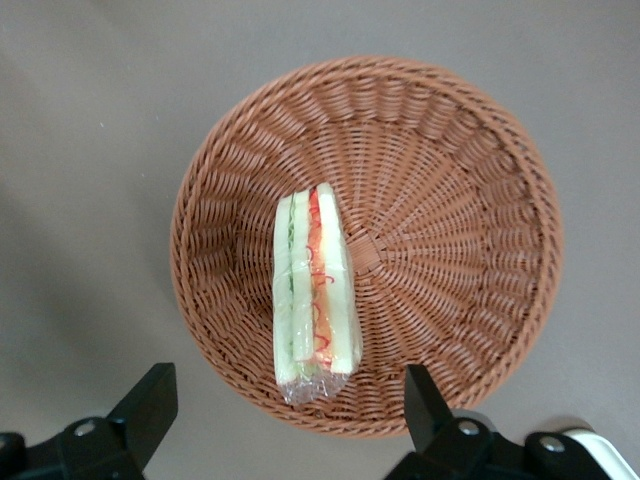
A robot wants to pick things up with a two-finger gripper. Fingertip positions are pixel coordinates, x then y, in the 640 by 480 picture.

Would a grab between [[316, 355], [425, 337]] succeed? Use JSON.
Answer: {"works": false, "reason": "finger_hits_object"}

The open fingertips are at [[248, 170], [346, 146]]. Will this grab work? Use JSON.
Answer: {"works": false, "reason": "misses"}

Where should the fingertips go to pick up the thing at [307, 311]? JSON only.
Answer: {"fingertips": [[259, 326], [367, 309]]}

